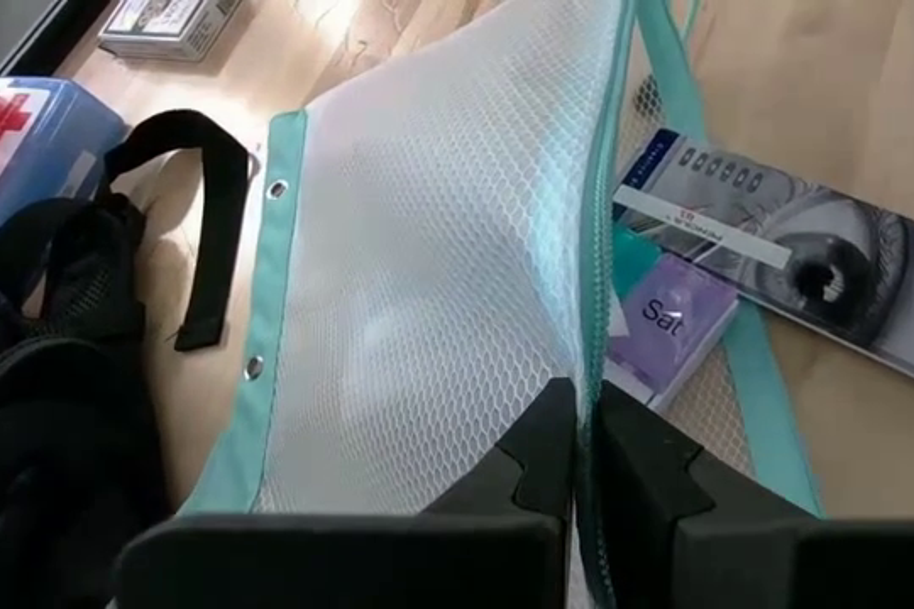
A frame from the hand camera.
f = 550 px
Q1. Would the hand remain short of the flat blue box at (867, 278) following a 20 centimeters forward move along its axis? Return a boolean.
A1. False

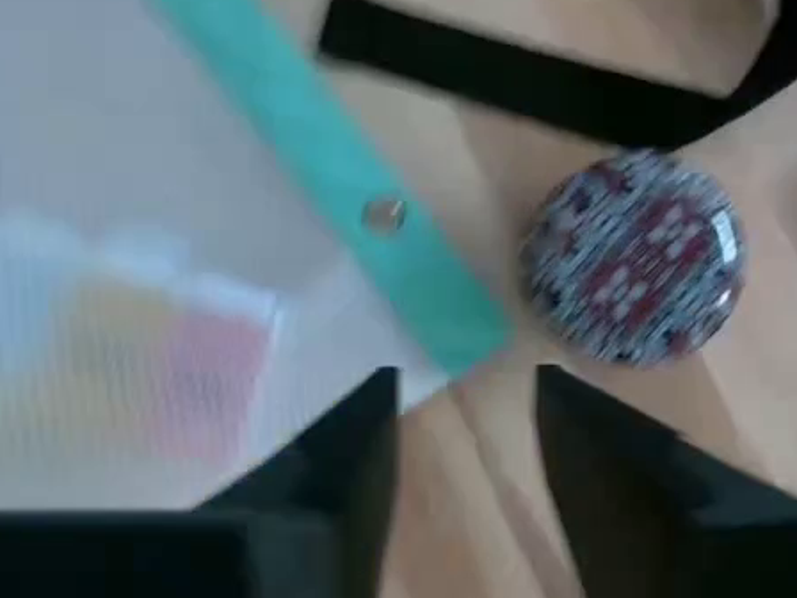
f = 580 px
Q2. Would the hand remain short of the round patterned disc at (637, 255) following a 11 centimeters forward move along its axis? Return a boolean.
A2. False

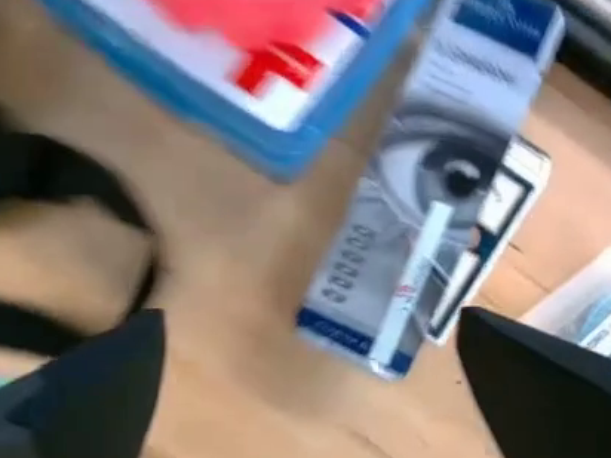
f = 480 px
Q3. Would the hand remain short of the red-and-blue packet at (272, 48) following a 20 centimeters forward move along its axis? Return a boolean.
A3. False

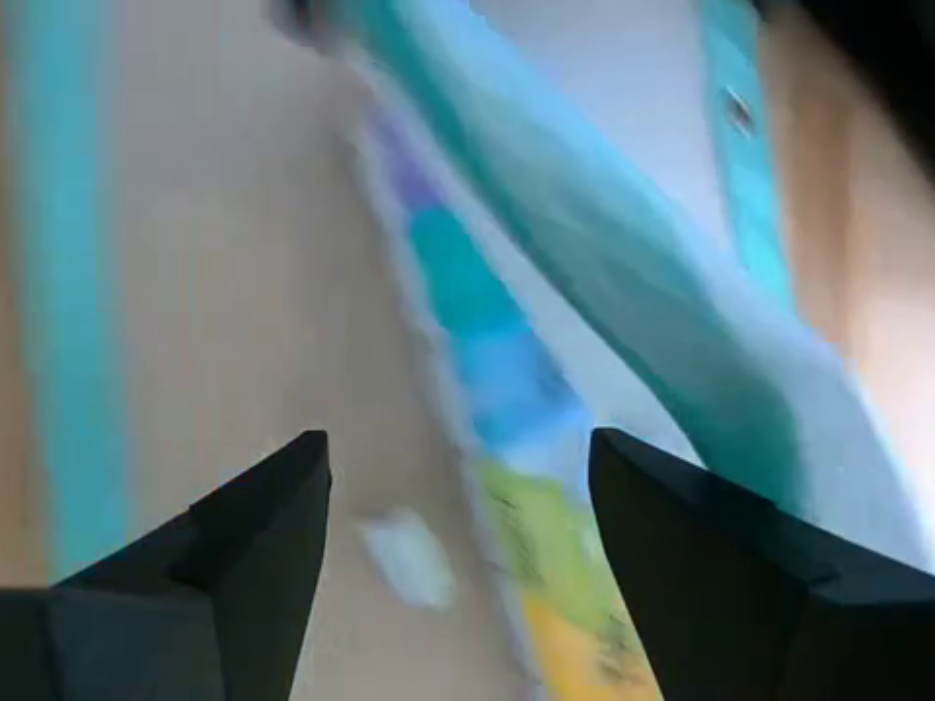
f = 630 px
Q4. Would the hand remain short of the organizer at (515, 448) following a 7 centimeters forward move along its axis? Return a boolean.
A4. False

